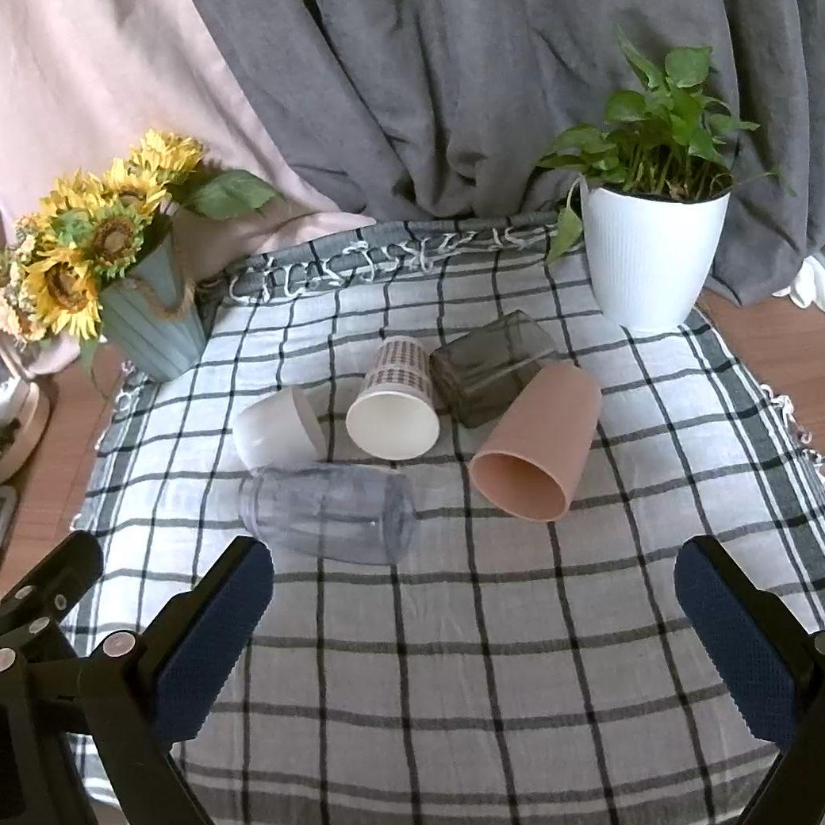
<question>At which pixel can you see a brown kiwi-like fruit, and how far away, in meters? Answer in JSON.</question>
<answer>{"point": null, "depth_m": null}</answer>
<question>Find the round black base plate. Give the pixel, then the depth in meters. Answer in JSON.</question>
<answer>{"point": null, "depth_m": null}</answer>
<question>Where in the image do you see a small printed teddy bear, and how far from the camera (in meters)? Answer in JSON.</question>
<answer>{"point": null, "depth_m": null}</answer>
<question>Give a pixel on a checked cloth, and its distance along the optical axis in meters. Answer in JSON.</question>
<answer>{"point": [466, 664], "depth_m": 0.288}</answer>
